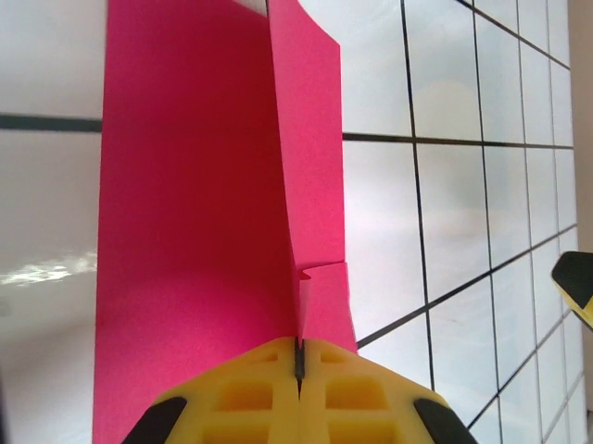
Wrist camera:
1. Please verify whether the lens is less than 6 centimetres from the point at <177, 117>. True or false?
false
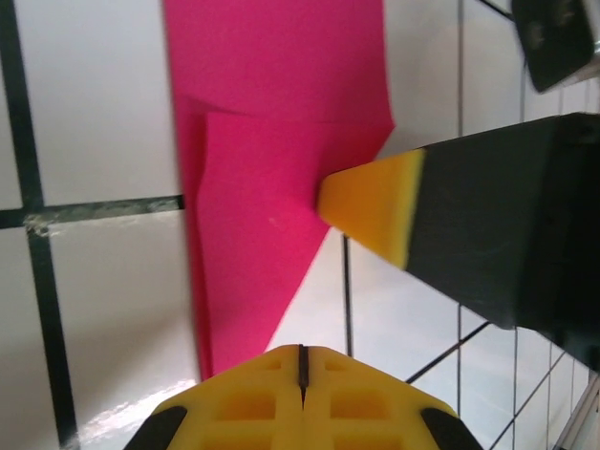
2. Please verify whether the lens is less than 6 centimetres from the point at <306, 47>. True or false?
false
